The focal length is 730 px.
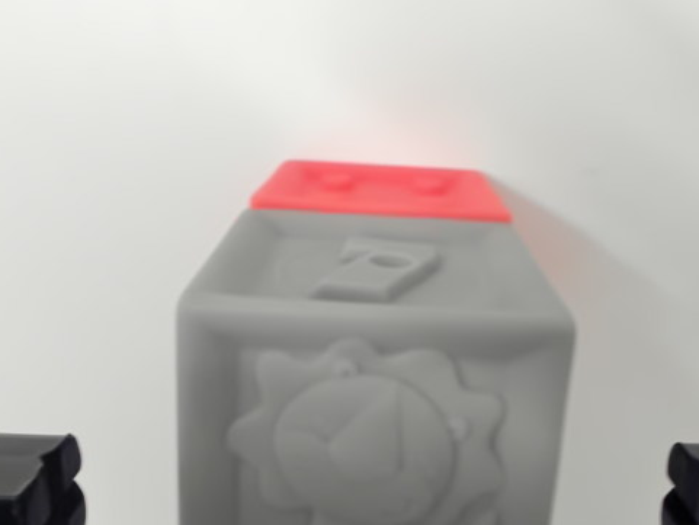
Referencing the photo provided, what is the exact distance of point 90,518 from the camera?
23.3cm

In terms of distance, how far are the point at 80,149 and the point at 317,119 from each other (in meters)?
0.063

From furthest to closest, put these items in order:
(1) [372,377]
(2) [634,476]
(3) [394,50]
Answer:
(2) [634,476] > (3) [394,50] > (1) [372,377]

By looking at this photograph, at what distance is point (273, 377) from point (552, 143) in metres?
0.119

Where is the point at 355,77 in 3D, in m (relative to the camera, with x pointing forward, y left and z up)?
(0.191, -0.002, 0.048)

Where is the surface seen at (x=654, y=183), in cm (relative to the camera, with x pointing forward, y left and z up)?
(19.5, -8.2, 2.1)

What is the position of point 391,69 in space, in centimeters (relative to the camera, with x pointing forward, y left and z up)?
(19.0, -1.1, 5.0)

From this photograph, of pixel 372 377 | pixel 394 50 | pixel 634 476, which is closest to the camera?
pixel 372 377

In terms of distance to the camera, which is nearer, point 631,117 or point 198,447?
point 198,447

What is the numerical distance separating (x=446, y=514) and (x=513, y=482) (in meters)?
0.011

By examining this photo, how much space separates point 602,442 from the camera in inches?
8.54

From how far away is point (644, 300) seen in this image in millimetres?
204

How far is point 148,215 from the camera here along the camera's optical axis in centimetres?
20.4

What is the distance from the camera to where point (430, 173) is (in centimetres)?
18.9

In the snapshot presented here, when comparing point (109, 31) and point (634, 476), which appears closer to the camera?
point (109, 31)

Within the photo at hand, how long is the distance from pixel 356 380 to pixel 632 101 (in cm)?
12.6

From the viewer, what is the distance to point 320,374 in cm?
10.5

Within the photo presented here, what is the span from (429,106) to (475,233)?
6.1cm

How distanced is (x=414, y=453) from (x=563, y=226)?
4.39 inches

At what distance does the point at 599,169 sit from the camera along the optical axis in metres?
0.195

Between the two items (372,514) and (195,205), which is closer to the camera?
(372,514)

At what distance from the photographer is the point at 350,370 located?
0.344 ft

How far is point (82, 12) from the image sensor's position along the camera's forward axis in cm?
19.0
